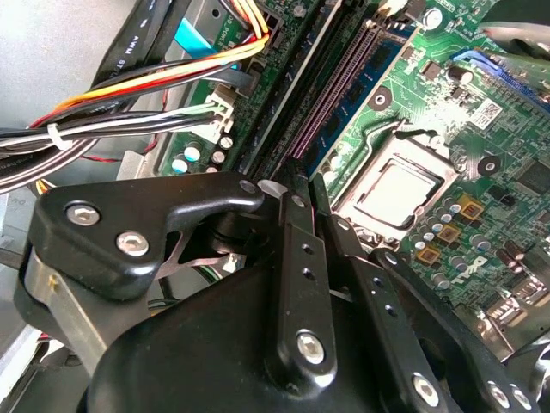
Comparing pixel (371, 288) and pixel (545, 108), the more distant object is pixel (545, 108).
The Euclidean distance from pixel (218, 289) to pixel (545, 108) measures 0.175 m.
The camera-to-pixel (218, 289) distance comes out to 0.080 m.
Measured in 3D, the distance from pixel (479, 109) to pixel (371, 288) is 0.126 m.
